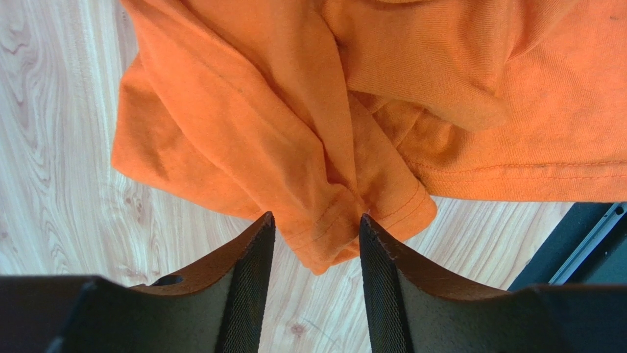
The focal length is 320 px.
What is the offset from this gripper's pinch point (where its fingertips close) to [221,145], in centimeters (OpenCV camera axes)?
(-4.6, -3.5, 0.4)

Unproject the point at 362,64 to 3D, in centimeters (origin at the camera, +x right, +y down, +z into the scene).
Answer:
(1.9, -5.0, 13.7)

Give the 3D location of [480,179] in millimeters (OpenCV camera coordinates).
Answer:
(82, 0, 159)

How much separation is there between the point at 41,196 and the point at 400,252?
0.35 metres

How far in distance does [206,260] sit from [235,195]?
9.1 cm

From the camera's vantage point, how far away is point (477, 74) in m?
0.12

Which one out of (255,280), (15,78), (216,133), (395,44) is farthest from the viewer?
(15,78)

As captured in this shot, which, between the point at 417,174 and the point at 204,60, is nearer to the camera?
the point at 204,60

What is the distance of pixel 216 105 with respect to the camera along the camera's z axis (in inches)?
5.81

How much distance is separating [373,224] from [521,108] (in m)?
0.09

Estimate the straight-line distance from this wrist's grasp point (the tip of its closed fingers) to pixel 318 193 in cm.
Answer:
1.2

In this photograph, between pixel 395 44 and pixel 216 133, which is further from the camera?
pixel 216 133

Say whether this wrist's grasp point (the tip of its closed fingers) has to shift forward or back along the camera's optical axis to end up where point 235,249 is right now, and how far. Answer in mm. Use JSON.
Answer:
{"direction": "back", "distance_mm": 51}

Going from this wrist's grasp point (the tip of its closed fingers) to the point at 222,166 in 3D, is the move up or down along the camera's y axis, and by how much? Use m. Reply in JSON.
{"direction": "up", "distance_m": 0.026}

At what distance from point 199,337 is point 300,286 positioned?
0.20m

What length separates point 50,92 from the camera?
231 mm

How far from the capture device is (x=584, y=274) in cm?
17.3

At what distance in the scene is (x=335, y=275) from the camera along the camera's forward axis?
228 millimetres

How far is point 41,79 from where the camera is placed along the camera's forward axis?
0.747 ft

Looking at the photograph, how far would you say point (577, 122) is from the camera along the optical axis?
0.14 meters

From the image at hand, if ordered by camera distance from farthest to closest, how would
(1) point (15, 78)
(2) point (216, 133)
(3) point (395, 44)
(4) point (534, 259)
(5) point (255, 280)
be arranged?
(1) point (15, 78) > (4) point (534, 259) > (2) point (216, 133) > (3) point (395, 44) > (5) point (255, 280)

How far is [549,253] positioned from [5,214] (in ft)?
1.58

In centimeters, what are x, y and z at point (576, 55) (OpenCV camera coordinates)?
(10.6, -5.1, 12.8)

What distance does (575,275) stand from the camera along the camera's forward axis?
175mm

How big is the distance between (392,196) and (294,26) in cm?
8.9

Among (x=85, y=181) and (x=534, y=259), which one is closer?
(x=534, y=259)

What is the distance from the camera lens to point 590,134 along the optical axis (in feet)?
0.46
